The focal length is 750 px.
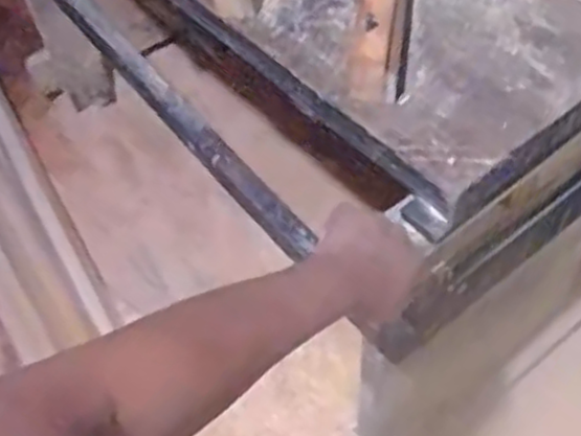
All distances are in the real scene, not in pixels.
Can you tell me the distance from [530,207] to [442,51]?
0.20 m

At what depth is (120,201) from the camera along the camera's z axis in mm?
1709

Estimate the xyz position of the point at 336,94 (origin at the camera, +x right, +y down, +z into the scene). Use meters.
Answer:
(0.047, -0.126, 0.751)

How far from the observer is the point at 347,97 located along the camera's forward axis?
73.0cm

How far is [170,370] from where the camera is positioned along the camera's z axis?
0.41 m

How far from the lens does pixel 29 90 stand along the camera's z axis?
1.77m

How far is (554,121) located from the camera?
0.70 m

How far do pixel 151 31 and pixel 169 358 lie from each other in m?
1.50

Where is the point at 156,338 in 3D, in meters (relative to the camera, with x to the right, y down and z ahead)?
(-0.071, 0.063, 0.417)

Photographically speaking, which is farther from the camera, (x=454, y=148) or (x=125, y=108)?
(x=125, y=108)

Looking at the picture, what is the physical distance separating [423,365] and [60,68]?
1.08 metres

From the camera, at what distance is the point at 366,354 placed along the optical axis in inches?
42.02

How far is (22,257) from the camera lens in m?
1.75

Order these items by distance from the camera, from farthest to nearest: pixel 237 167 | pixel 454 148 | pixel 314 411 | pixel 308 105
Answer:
pixel 314 411 > pixel 237 167 > pixel 308 105 > pixel 454 148

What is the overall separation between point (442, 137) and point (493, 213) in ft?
0.37

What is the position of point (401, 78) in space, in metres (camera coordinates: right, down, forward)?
(0.112, -0.141, 0.741)

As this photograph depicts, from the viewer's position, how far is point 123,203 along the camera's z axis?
1.71m

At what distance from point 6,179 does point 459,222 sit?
4.603 feet

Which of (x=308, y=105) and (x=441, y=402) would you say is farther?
(x=441, y=402)

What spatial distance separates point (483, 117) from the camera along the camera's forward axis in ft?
2.31

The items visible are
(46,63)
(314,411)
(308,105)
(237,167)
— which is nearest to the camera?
(308,105)

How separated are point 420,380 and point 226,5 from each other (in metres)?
0.65

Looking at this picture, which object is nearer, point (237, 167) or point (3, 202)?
point (237, 167)
